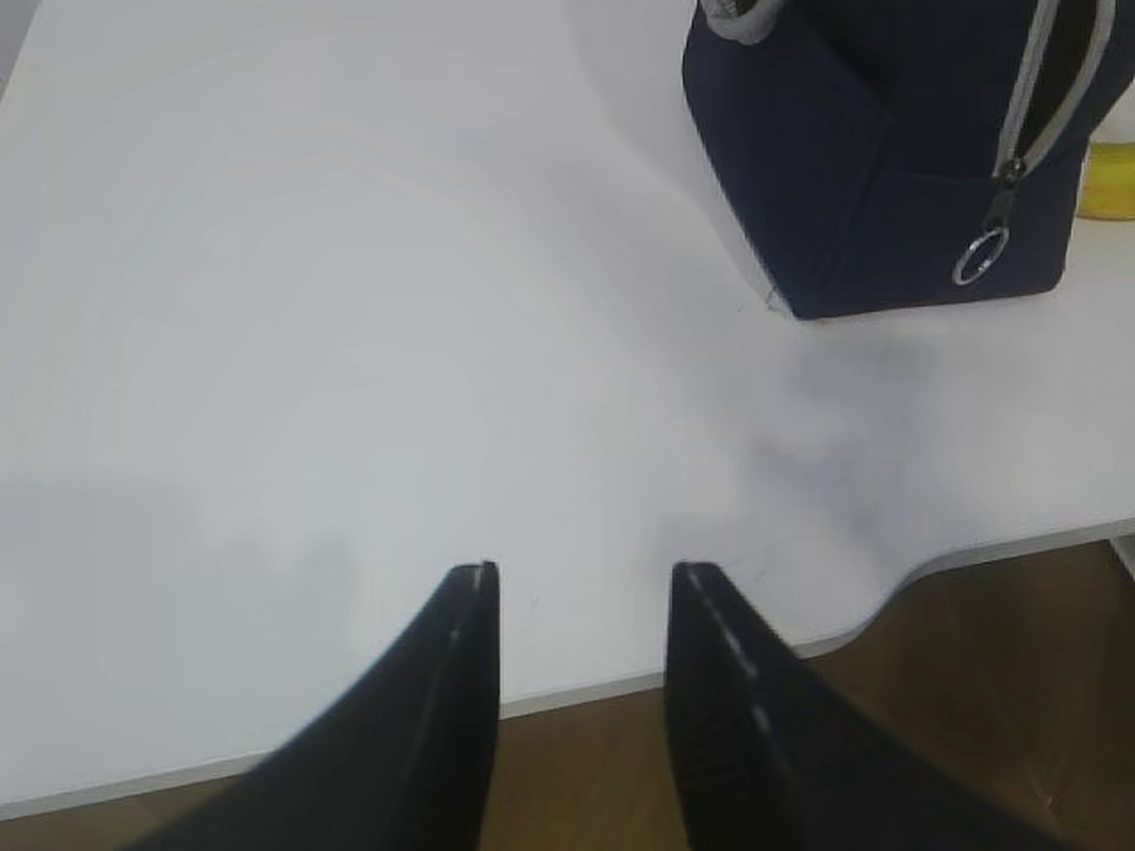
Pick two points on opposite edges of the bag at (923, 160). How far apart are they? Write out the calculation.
True span ≈ 19.5 cm
Edge pixels: (710, 160), (1082, 160)
Span in the image = 1082 - 710 = 372 px
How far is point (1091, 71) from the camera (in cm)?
35.2
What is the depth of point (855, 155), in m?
0.386
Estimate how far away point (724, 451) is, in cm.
41.5
